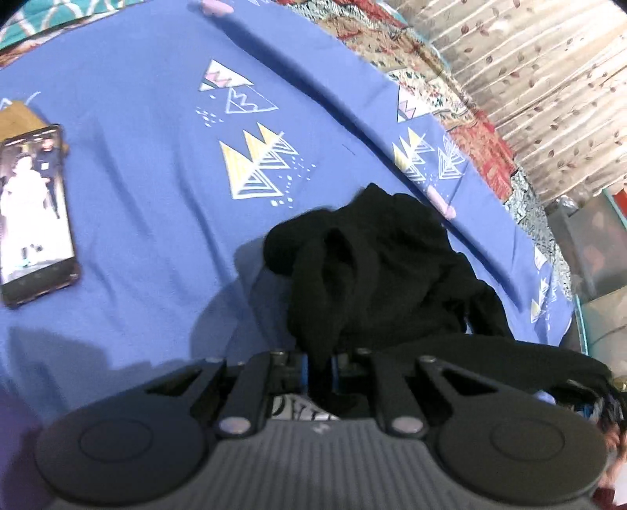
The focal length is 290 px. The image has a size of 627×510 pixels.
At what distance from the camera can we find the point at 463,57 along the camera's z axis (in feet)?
2.727

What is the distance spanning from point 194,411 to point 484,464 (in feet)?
0.224

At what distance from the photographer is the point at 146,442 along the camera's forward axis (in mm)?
47

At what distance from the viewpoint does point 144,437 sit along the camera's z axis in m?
0.048

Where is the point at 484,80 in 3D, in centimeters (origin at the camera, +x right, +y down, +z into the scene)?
(67.2, -77.9, 87.2)

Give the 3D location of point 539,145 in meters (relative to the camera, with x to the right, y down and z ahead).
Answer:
(1.002, -0.571, 0.974)

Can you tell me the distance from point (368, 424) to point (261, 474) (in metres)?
0.027

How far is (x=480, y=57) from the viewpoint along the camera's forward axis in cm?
80.8

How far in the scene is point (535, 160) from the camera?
3.375 feet

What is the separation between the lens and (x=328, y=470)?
46mm

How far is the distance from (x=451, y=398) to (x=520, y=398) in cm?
2.1

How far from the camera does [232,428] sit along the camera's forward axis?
5.7cm

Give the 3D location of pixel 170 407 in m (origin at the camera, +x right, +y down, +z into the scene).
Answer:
(-0.038, 0.034, 0.061)

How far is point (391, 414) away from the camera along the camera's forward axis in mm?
63

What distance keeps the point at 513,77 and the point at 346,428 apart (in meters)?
1.373

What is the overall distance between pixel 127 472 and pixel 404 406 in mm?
65

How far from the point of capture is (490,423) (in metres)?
0.054
